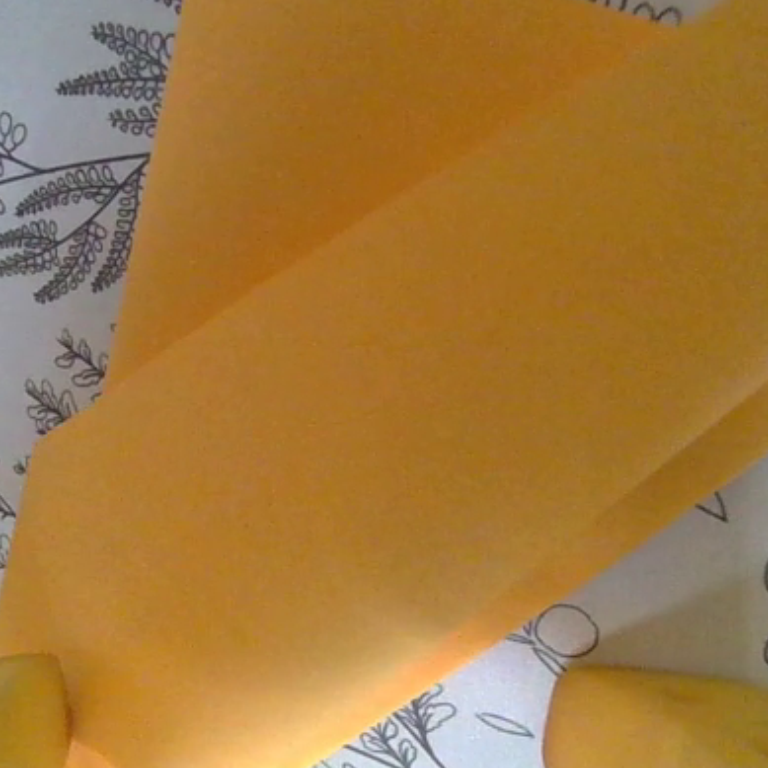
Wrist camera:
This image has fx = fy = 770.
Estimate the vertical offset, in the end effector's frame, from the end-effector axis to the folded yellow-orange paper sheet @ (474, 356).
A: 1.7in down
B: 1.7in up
B
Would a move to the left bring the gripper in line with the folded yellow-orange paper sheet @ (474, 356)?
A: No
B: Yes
A
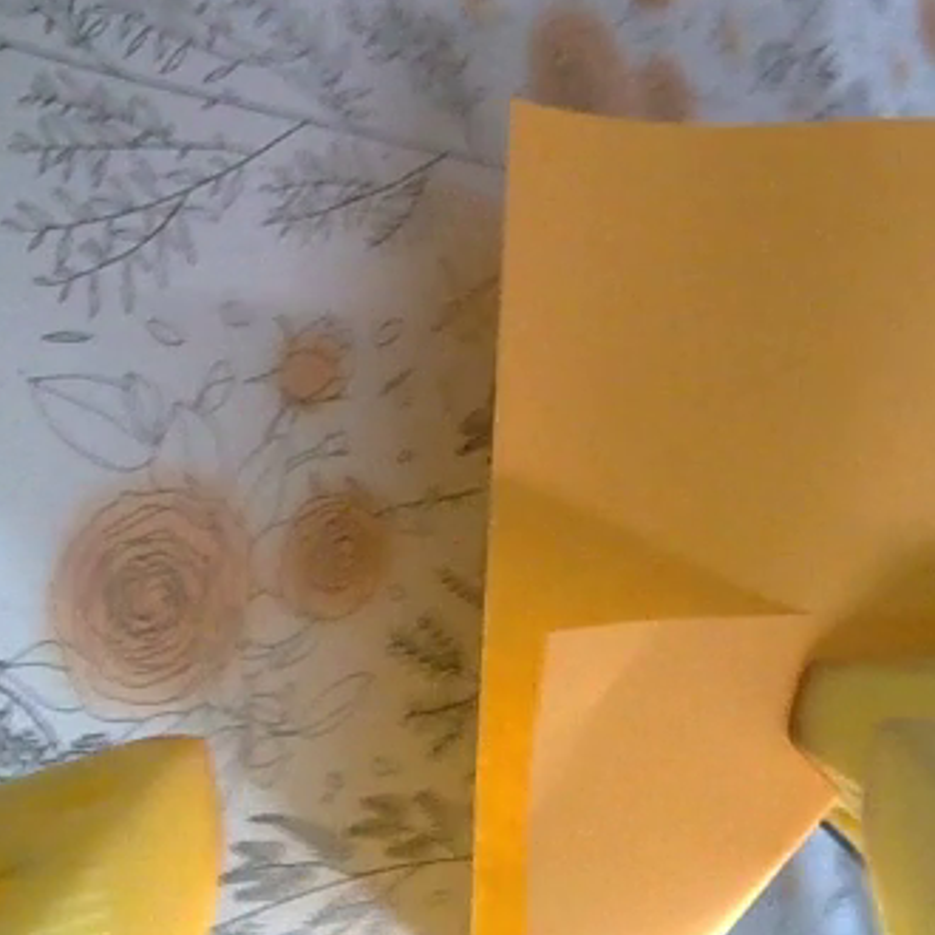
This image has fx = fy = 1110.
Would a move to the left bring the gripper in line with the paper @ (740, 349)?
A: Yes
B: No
B
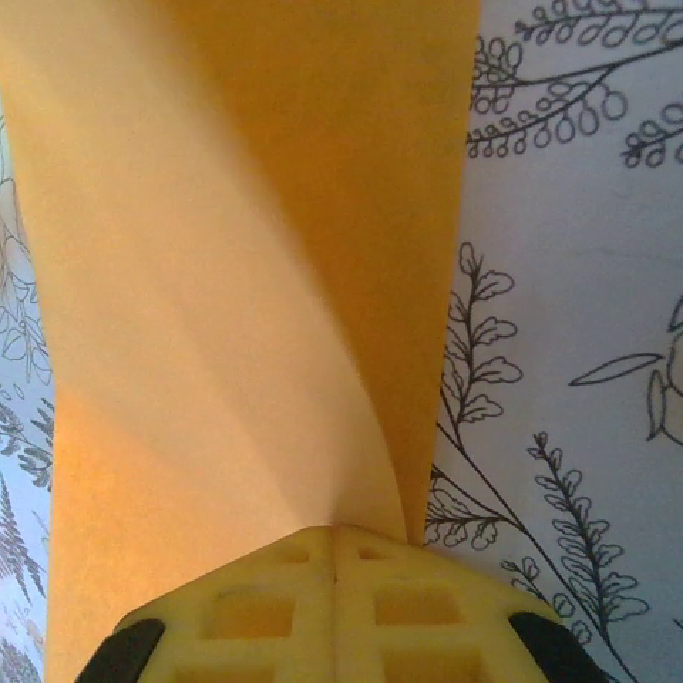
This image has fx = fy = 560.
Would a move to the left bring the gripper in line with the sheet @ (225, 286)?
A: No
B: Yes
B
